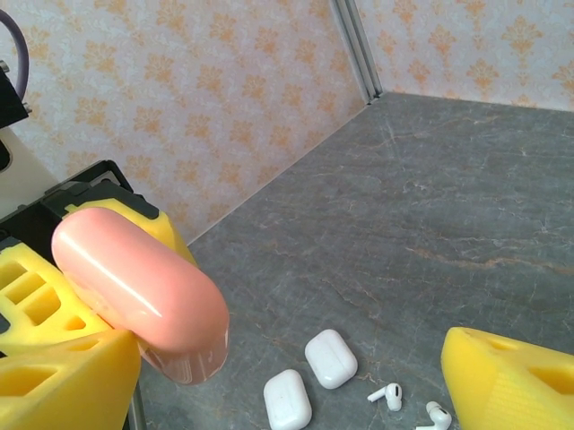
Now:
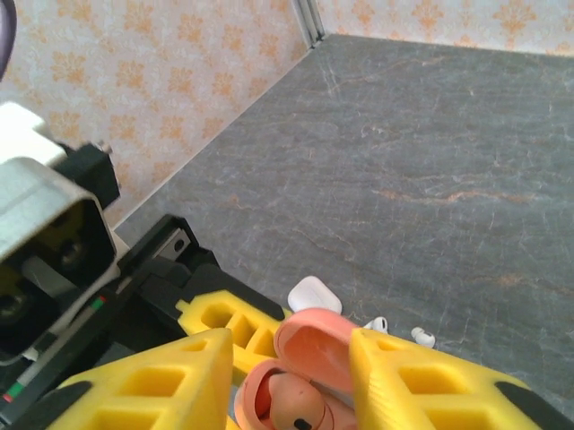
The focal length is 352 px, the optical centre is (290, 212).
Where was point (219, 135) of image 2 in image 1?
[270, 182]
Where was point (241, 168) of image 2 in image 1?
[285, 215]
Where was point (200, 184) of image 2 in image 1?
[246, 227]
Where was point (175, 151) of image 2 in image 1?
[231, 195]
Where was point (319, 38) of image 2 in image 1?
[376, 96]
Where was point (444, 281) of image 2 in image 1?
hidden
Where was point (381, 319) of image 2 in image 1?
[395, 386]
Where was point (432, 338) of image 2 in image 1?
[448, 416]
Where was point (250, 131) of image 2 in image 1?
[299, 180]
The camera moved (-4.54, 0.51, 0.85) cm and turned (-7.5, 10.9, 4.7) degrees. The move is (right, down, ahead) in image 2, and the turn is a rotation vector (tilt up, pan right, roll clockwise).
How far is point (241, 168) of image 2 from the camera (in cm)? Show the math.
Match in image 1: (285, 215)
Lens distortion: small
Corrected for the turn = (285, 215) rotated by (7.5, -10.9, -4.7) degrees = (215, 171)
Disparity in x = 215 - 241 = -26 px
Pixels from centre = 215 - 290 = -75 px
Depth = (focal length × move right - pixels from centre × move ahead) / disparity = (352 × (-4.54) - (-75) × 0.85) / (-26) = (-1598.08 - (-63.75)) / (-26) = -1534.33 / (-26) = 59.0 cm
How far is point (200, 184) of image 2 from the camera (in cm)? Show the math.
Match in image 1: (246, 227)
Lens distortion: small
Corrected for the turn = (246, 227) rotated by (7.5, -10.9, -4.7) degrees = (175, 187)
Disparity in x = 175 - 200 = -25 px
Pixels from centre = 175 - 290 = -115 px
Depth = (focal length × move right - pixels from centre × move ahead) / disparity = (352 × (-4.54) - (-115) × 0.85) / (-25) = (-1598.08 - (-97.75)) / (-25) = -1500.33 / (-25) = 60.0 cm
